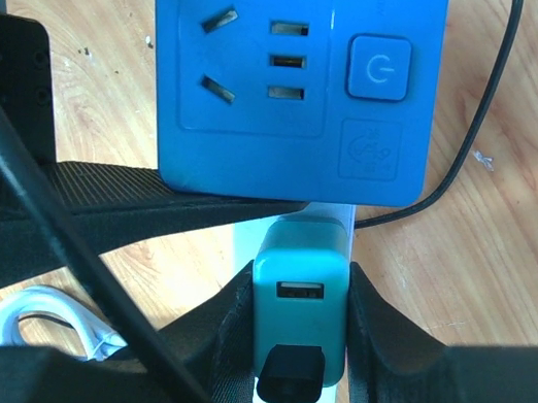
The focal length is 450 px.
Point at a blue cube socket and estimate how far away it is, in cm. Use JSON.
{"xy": [299, 46], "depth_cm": 9.0}
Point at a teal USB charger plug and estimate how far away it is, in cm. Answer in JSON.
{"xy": [302, 260], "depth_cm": 11.6}
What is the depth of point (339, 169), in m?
0.097
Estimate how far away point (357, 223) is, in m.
0.207
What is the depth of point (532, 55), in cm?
16.5
